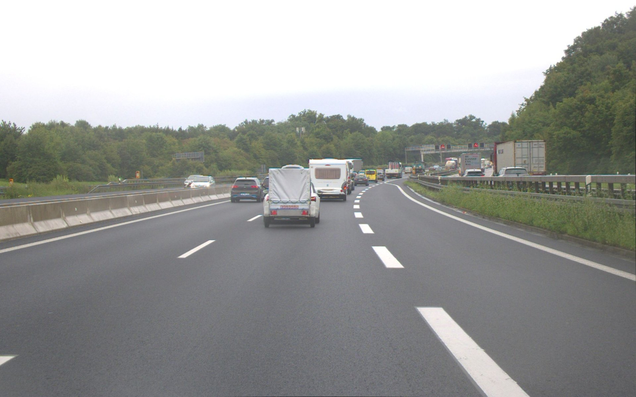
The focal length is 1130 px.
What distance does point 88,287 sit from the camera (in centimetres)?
1577

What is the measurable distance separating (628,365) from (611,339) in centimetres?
152

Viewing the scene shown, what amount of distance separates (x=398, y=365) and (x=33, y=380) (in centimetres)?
291

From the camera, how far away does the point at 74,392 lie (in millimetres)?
8091

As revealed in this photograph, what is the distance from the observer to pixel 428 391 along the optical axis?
27.0ft

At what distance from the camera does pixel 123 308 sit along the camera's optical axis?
13213mm

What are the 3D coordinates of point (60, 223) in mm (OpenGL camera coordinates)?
(-7092, -800, -31540)

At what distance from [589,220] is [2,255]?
13.9m

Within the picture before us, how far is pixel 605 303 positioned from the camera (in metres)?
14.1

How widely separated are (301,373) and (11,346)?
288cm

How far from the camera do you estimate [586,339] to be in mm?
10907

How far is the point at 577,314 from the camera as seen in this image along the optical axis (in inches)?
513

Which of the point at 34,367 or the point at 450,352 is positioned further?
the point at 450,352

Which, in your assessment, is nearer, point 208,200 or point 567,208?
point 567,208

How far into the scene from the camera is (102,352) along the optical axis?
1005 centimetres

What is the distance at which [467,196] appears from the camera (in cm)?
5817

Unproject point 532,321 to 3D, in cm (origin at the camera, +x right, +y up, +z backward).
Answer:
(234, -136, -1228)

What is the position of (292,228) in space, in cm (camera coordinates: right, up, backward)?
(-68, -99, -3340)

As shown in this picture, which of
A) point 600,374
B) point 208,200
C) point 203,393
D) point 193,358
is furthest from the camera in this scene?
point 208,200

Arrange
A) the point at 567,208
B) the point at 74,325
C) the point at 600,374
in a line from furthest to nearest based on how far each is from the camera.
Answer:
the point at 567,208, the point at 74,325, the point at 600,374

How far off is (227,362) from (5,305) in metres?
5.20

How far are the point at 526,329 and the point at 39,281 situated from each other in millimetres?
8165

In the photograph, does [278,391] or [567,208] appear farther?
[567,208]
